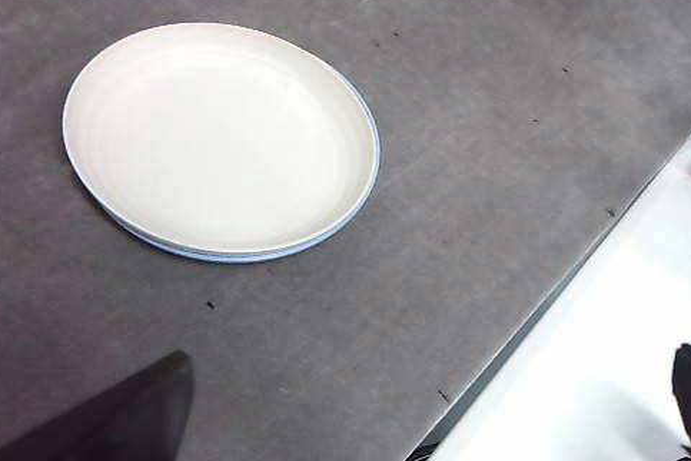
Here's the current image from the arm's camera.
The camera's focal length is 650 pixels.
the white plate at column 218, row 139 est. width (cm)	21.1
